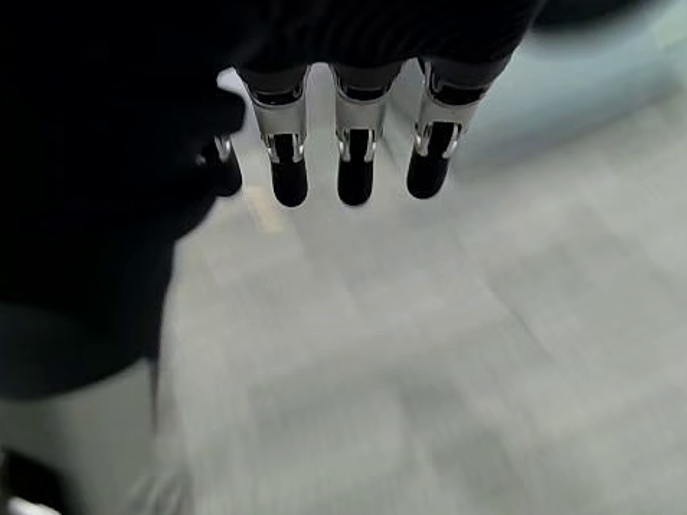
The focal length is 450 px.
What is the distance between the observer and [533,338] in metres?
0.652

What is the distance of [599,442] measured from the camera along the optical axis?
0.549 m

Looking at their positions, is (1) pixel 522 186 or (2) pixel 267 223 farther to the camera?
(2) pixel 267 223

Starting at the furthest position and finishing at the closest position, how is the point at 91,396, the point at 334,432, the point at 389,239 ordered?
the point at 389,239 → the point at 334,432 → the point at 91,396

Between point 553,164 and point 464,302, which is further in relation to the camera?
point 553,164

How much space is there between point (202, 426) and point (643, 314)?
0.652 m

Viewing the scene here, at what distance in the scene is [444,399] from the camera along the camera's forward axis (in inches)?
24.55

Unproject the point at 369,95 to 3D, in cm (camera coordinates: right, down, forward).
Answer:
(0.7, -4.8, 14.1)

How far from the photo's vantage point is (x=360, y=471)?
58.5 centimetres

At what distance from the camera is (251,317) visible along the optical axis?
799mm

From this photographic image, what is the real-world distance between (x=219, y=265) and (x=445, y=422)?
534 mm

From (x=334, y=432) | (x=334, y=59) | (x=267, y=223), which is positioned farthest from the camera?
(x=267, y=223)

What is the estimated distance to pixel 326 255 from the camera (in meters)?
0.851

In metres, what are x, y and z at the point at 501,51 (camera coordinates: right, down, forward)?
(0.031, -0.040, 0.095)

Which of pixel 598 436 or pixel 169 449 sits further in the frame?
pixel 169 449

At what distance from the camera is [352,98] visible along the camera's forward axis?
0.469ft

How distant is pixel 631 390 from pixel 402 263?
370mm

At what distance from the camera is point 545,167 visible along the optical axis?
2.844 feet

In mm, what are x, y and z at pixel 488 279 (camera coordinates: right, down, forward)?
(227, 36, 733)

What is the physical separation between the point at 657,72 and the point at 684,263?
1.334 feet

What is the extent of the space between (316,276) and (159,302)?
742mm

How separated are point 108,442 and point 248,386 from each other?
0.461 metres

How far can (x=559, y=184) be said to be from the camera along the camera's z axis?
2.727ft
